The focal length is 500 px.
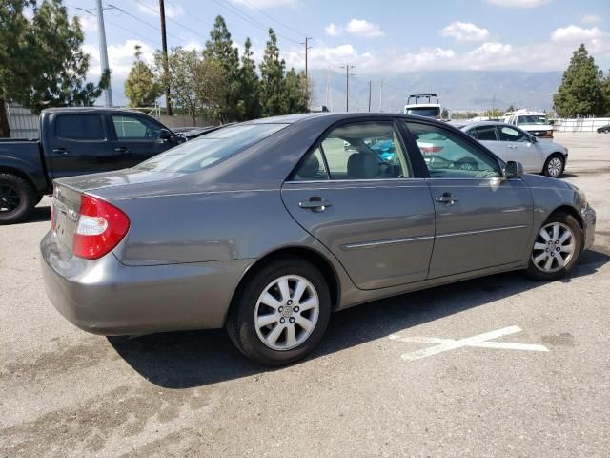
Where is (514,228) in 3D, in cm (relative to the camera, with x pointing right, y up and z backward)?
(176, 0, -423)

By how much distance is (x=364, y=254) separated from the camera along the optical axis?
11.1ft

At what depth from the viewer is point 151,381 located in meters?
3.08

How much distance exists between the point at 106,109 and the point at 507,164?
672cm

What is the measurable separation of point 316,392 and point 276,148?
152 cm

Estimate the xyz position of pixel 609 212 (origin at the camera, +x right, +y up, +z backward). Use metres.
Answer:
(4.99, 0.27, -8.23)

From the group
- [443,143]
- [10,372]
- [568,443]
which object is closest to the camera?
[568,443]

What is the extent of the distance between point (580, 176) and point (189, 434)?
1384 cm

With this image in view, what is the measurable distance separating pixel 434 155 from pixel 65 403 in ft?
10.5

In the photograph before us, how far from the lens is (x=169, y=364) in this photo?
10.8 ft

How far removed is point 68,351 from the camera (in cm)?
348

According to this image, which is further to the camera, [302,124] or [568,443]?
[302,124]

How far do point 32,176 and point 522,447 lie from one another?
25.7ft

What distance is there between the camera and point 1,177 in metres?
7.74

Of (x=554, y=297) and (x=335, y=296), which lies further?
(x=554, y=297)

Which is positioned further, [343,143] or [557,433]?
[343,143]

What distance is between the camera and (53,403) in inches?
112

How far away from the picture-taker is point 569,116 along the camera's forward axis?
71.2m

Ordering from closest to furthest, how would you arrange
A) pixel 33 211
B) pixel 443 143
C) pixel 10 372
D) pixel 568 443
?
pixel 568 443
pixel 10 372
pixel 443 143
pixel 33 211

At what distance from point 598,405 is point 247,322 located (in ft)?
6.54

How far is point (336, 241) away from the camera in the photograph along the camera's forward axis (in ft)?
10.6

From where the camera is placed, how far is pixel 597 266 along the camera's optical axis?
5262 mm

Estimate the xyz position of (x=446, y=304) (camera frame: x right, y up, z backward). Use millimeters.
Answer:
(1191, -638, -4227)
